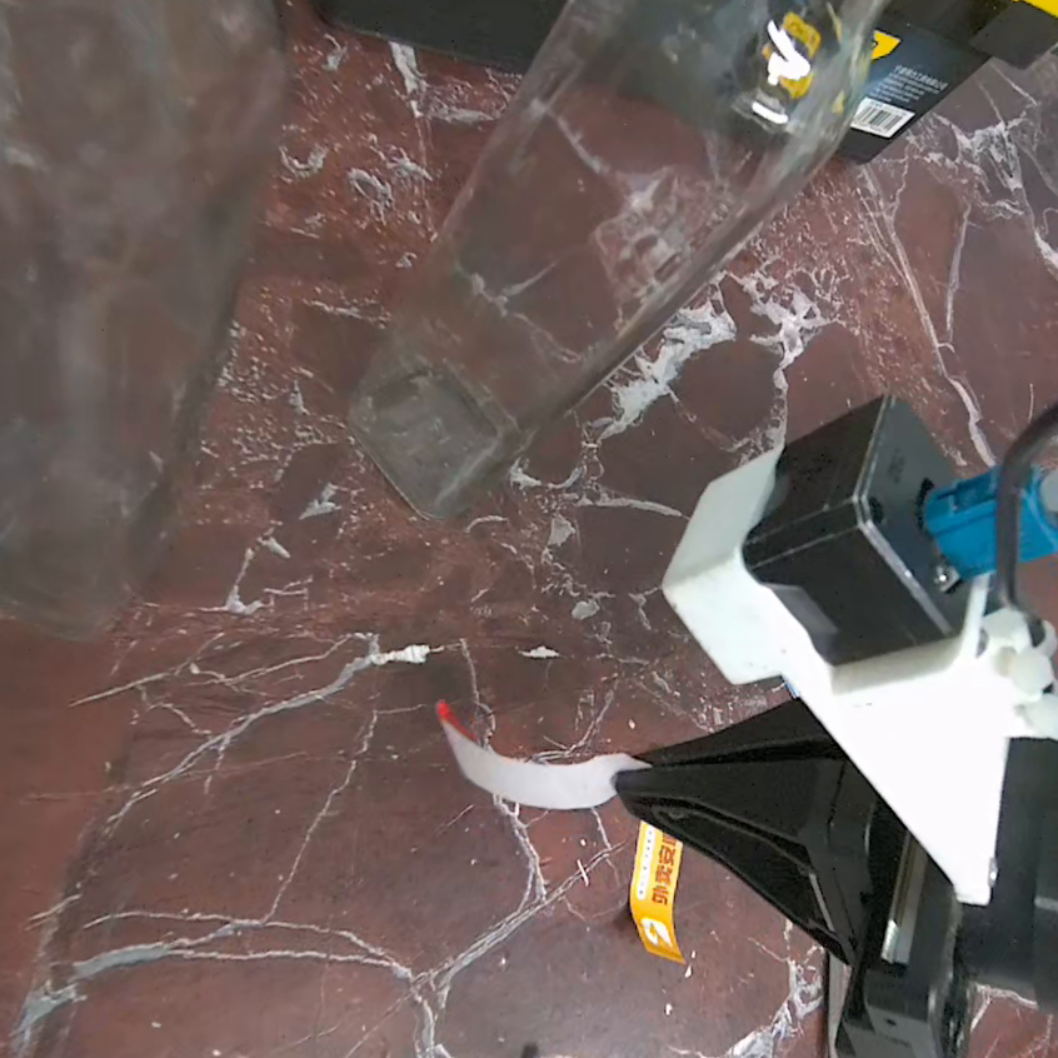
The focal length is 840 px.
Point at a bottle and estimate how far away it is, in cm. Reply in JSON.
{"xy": [679, 110], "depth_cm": 16.0}
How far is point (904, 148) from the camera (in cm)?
55.5
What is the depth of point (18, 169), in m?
0.094
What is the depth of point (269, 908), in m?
0.257
